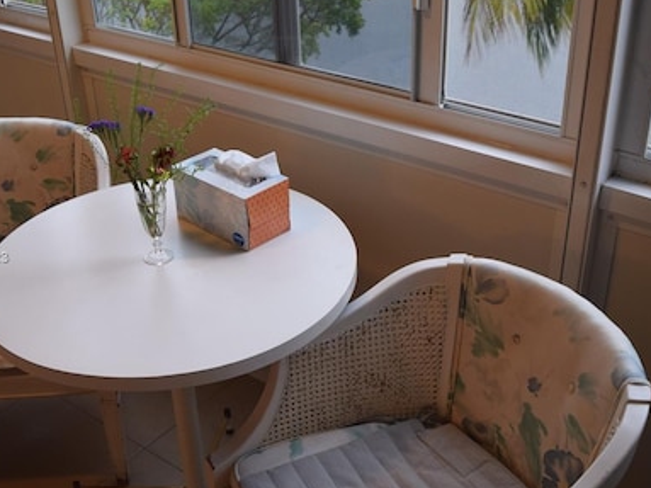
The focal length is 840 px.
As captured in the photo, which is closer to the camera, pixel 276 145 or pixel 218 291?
pixel 218 291

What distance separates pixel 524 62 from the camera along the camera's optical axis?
1.72m

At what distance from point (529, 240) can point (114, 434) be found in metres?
1.09

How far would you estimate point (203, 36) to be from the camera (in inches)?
92.1

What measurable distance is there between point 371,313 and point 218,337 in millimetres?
289

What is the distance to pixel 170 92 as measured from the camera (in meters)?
2.36

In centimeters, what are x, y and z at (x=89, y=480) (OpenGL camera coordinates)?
(-59, -59, -209)

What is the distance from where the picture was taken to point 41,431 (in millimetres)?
2295

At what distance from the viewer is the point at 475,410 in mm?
1546

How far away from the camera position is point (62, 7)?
2.53 metres

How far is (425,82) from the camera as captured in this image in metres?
1.88

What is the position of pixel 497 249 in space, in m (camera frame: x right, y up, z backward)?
(0.37, -0.01, -1.82)

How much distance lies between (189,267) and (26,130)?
86 cm

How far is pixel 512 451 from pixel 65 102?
1.86m

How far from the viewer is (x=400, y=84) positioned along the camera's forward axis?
1.94 metres

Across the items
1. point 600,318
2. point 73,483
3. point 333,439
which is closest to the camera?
point 600,318

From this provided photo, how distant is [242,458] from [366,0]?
1067 mm

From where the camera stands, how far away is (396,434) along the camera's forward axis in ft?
5.13

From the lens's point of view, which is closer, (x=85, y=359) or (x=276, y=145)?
(x=85, y=359)

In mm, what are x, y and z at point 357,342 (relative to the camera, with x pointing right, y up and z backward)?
(60, -183, -1550)

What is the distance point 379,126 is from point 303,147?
0.27 meters

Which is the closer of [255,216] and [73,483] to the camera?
[255,216]

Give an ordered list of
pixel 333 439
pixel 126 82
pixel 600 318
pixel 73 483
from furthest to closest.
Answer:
pixel 126 82, pixel 73 483, pixel 333 439, pixel 600 318
